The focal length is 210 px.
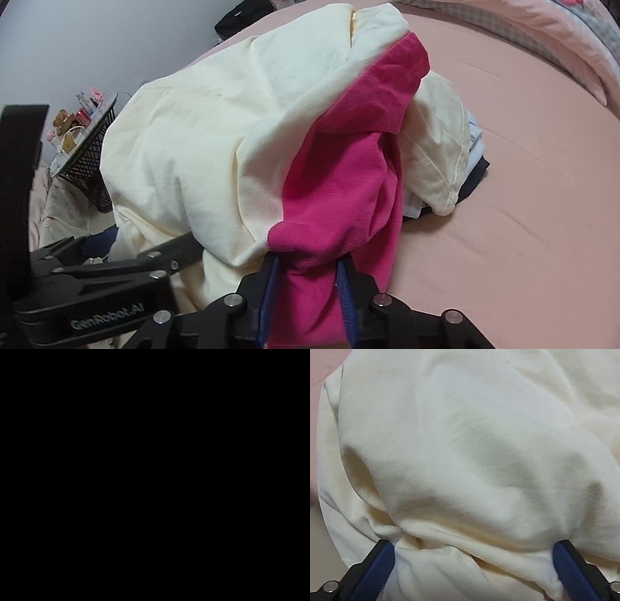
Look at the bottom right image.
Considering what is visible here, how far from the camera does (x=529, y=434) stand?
8.8 centimetres

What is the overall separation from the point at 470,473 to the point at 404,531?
4.2 cm

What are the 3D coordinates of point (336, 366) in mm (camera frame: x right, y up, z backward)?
(-266, 225, -342)

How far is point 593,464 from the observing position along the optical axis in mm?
84

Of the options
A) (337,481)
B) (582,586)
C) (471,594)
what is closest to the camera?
(582,586)

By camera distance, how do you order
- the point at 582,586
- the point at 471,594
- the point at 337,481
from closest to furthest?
the point at 582,586 → the point at 471,594 → the point at 337,481

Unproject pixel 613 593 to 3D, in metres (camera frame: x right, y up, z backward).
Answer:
(0.054, -0.043, -0.055)

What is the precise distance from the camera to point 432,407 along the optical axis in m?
0.10

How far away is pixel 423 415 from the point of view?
9.6 centimetres

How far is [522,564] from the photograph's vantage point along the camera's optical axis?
0.294 feet

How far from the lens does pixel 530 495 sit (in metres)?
0.09

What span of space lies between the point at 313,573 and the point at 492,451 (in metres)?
0.74

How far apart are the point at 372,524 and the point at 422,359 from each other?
0.10 m

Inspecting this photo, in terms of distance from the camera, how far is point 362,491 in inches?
4.03

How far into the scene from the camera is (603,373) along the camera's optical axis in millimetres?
118

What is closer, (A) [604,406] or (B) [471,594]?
(B) [471,594]

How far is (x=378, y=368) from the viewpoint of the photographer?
100 millimetres

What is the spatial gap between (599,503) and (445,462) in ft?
0.24

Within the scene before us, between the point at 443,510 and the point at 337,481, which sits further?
the point at 337,481

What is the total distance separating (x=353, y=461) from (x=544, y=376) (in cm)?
12.7

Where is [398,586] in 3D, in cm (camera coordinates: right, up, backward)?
(-3.4, -5.5, -9.4)

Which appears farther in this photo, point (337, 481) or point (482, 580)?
point (337, 481)

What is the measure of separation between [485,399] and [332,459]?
0.10 metres
